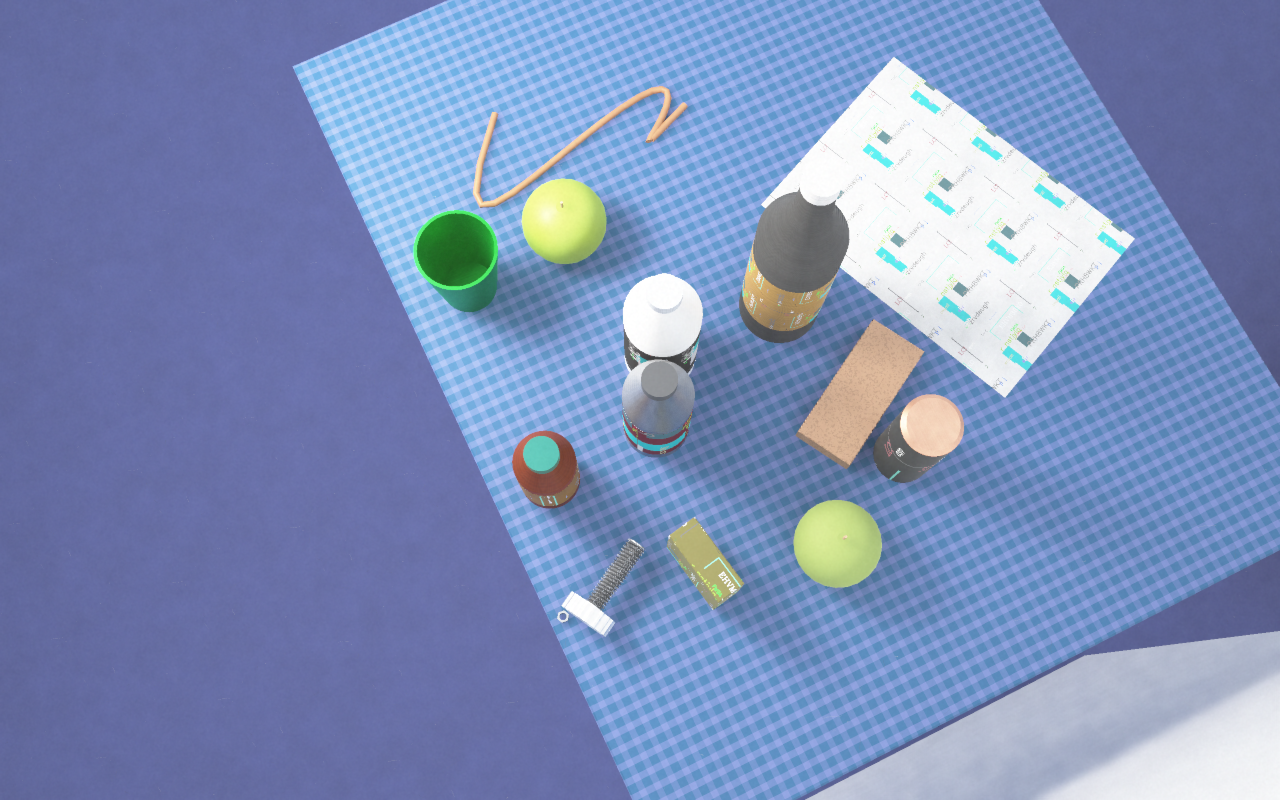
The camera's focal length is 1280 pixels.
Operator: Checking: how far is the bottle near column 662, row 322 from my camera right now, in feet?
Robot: Depth: 3.5 ft.
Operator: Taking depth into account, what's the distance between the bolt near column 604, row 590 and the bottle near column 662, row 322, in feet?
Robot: That's roughly 0.8 ft.
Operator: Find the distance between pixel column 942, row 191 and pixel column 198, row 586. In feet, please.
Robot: About 4.6 ft.
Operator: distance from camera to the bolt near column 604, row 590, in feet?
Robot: Close to 3.7 ft.
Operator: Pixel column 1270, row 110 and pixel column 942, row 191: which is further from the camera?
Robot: I think pixel column 1270, row 110.
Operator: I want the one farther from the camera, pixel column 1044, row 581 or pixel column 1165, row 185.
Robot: The farther one is pixel column 1165, row 185.
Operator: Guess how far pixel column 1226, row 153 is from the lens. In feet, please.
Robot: I'd estimate 7.4 ft.
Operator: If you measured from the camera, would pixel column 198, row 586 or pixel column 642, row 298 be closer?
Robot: It's pixel column 642, row 298.
